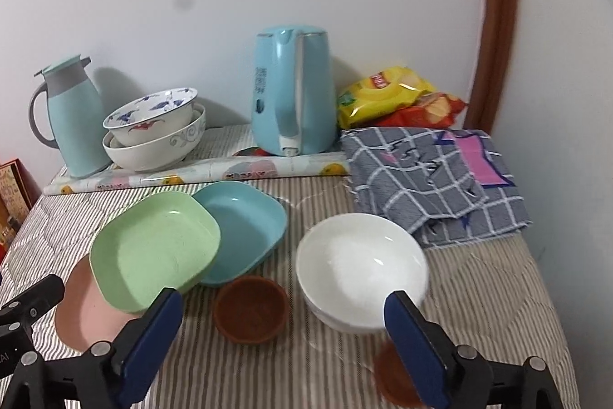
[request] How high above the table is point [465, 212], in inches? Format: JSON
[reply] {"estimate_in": 1}
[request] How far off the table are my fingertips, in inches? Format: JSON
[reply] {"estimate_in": 6}
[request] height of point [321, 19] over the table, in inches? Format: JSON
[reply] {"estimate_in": 8}
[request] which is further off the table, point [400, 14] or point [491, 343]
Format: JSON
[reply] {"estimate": "point [400, 14]"}
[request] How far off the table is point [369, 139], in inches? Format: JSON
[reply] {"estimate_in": 3}
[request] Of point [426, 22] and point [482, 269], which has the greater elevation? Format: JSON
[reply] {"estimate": "point [426, 22]"}
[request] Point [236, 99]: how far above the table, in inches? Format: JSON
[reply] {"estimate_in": 2}
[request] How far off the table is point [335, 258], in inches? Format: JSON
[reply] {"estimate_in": 1}
